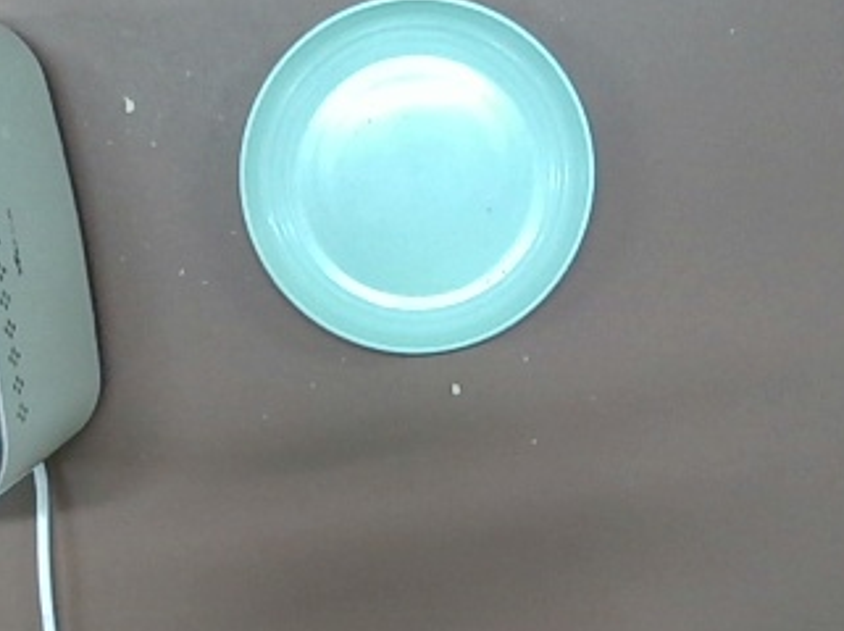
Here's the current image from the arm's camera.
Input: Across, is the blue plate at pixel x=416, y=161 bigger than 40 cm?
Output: Nope.
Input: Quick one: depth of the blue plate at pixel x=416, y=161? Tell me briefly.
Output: Estimated at 58.8 cm.
